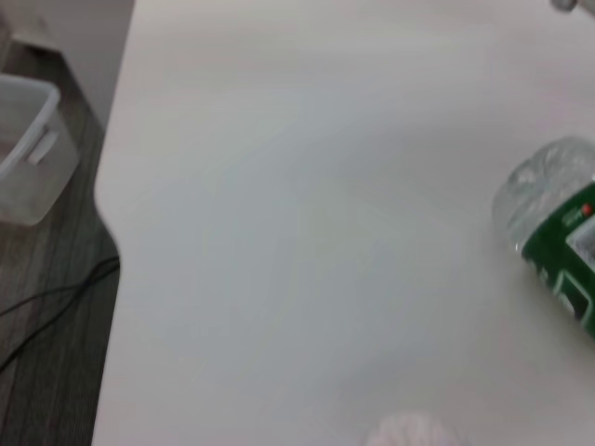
How far does pixel 46,315 lie from the point of view of this shot? In centimeters, please. Round it.
around 121 centimeters

Which is nearer in depth, pixel 153,321 or pixel 119,148?
pixel 153,321

How much distance separates the camera from pixel 244,31? In centimeters, please. Round it.
around 40 centimeters

Estimate how far from the lens pixel 343,204 is. In centimeters, please. Round it.
around 32 centimeters

